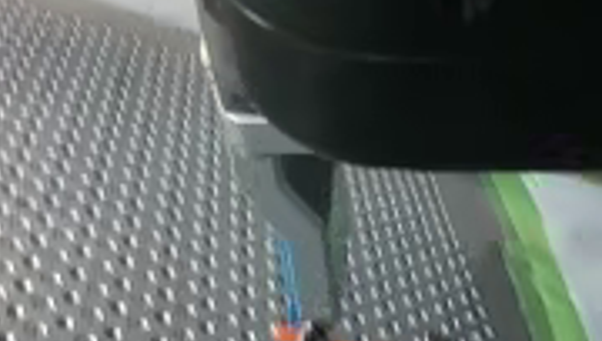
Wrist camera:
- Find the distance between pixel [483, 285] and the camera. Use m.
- ~0.613 m
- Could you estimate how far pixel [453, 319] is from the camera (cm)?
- ~56.3 cm
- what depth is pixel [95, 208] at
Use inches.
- ~21.3 in
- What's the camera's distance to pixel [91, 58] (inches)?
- ~28.1 in
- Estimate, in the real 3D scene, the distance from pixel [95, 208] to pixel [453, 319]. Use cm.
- ~20.0 cm
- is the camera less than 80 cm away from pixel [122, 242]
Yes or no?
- Yes
